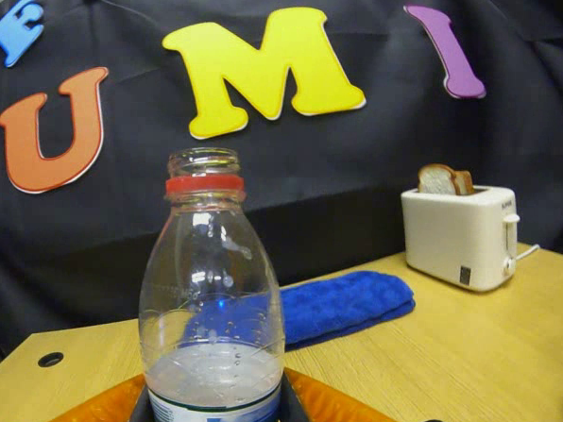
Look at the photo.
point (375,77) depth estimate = 61.9 centimetres
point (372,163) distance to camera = 60.8 centimetres
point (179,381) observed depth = 8.1 centimetres
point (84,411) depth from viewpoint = 6.9 centimetres
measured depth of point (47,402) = 22.8 centimetres
